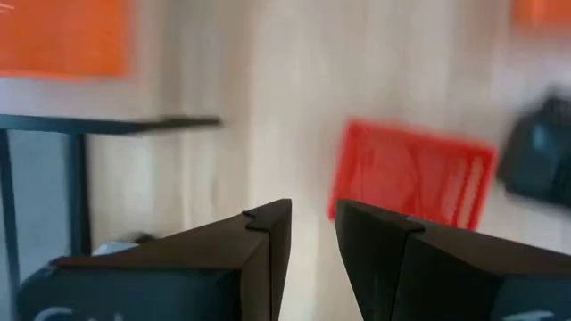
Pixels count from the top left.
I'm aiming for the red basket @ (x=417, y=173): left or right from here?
To line up with the red basket @ (x=417, y=173), the gripper must shift right.
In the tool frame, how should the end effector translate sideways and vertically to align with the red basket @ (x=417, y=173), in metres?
The alignment correction needed for the red basket @ (x=417, y=173) in gripper coordinates is 0.143 metres right and 0.073 metres down.
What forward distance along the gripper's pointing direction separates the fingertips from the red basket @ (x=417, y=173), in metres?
The forward offset of the red basket @ (x=417, y=173) from the gripper's fingertips along the approach axis is 0.223 metres.
